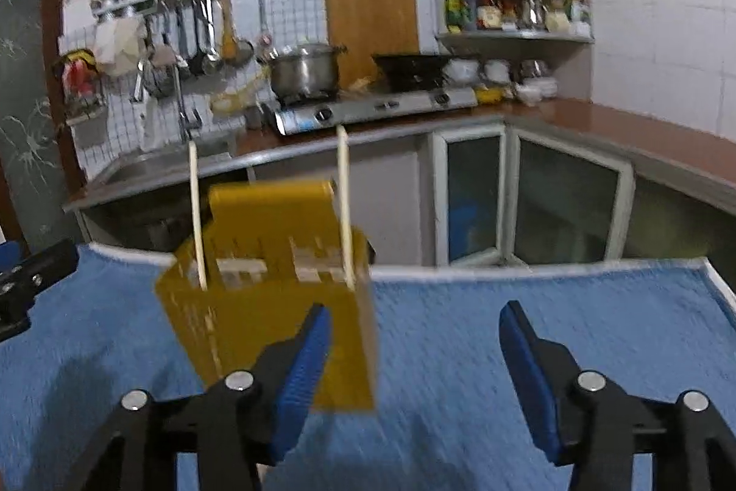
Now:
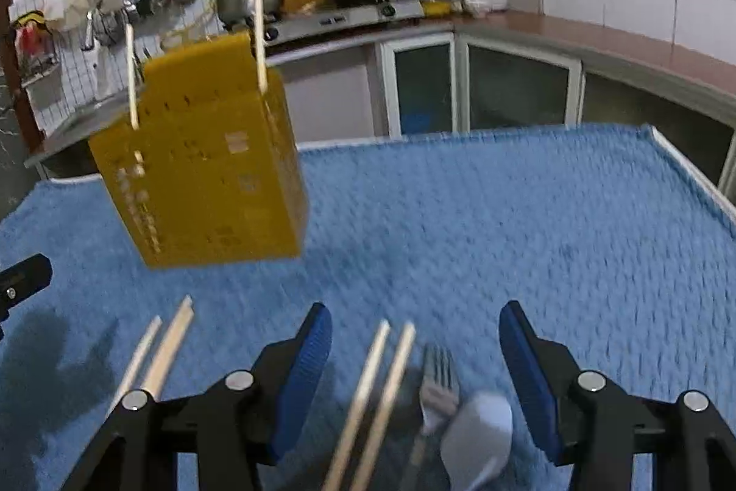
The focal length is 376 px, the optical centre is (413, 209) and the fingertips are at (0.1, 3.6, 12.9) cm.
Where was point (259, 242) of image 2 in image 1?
[337, 400]
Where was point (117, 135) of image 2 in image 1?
[186, 286]
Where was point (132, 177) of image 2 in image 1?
[200, 322]
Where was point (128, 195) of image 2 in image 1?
[194, 332]
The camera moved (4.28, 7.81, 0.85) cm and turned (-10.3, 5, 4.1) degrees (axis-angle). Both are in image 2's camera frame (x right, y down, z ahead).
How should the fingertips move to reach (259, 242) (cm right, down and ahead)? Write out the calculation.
Same point in image 1: (337, 400)
Lens distortion: too large to triangulate
Estimated depth ≈ 26.9 cm
Right of the camera ≈ -11.7 cm
Down from the camera ≈ 2.5 cm
From the fingertips = (right, down, depth) - fingertips = (-11.7, 2.5, 26.9) - (0.1, 3.6, 12.9) = (-11.8, -1.1, 14.0) cm
Would closing now pinch that exact spot? no
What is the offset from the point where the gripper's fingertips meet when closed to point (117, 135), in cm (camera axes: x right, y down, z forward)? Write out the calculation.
Same point in image 1: (186, 286)
Lens distortion: too large to triangulate
Estimated depth ≈ 20.1 cm
Right of the camera ≈ -20.9 cm
Down from the camera ≈ -5.3 cm
From the fingertips = (right, down, depth) - fingertips = (-20.9, -5.3, 20.1) - (0.1, 3.6, 12.9) = (-21.0, -8.9, 7.2) cm
Would closing now pinch that exact spot? no
